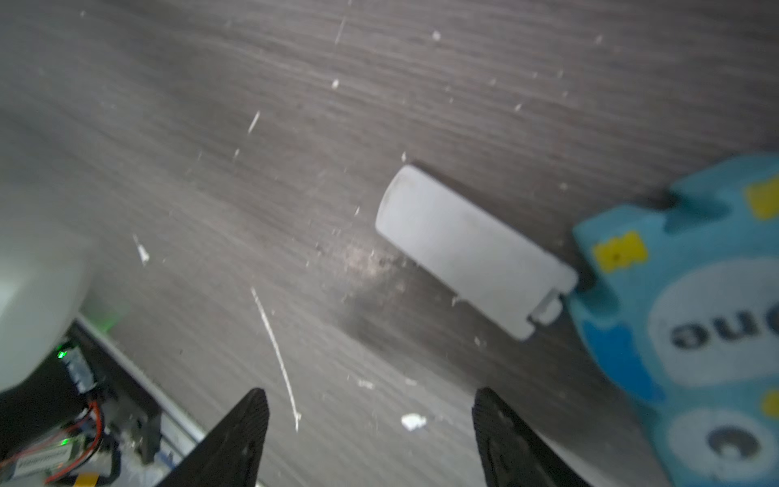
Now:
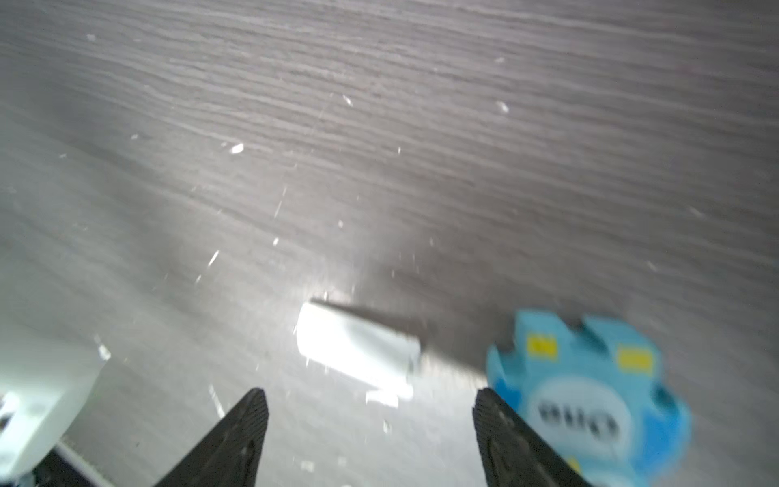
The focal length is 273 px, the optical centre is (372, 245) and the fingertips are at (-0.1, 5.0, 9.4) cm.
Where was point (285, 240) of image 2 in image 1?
[349, 79]
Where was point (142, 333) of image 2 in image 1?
[177, 228]
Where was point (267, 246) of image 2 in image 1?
[324, 92]
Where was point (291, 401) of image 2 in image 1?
[348, 306]
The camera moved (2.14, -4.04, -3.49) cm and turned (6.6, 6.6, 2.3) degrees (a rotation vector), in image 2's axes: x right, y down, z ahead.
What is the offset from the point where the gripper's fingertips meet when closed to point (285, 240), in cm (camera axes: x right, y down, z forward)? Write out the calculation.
In image 1: (349, 79)
Lens distortion: small
With the camera's turn undone = (349, 79) rotated by (-6.6, -6.6, -2.3) degrees = (313, 119)
Disparity in y = 119 - 240 = -121 px
Pixels from centre = 119 - 245 = -126 px
Depth = (focal length * move down - pixels from centre * move ahead) / disparity = (273 * (-4.04) - (-126) * (-3.49)) / (-121) = (-1102.92 - 439.74) / (-121) = -1542.66 / (-121) = 12.7 cm
Right of the camera = (x - centre x) * depth / focal length = (285 - 372) * 12.7 / 273 = -4.0 cm
Down from the camera = (y - centre y) * depth / focal length = (240 - 245) * 12.7 / 273 = -0.2 cm
From the fingertips = (right, down, depth) - fingertips = (-4.0, -0.2, 12.7) - (-0.1, 5.0, 9.4) = (-3.9, -5.2, 3.3) cm
If I closed now, would that point be between the fingertips? no
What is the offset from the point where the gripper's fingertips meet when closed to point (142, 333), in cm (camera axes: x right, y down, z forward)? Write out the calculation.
In image 1: (177, 228)
Lens distortion: small, but non-square pixels can throw off triangulation
Depth ≈ 17.6 cm
Right of the camera ≈ -14.8 cm
Down from the camera ≈ 5.3 cm
From the fingertips = (right, down, depth) - fingertips = (-14.8, 5.3, 17.6) - (-0.1, 5.0, 9.4) = (-14.7, 0.3, 8.2) cm
If I closed now, would that point be between the fingertips? no
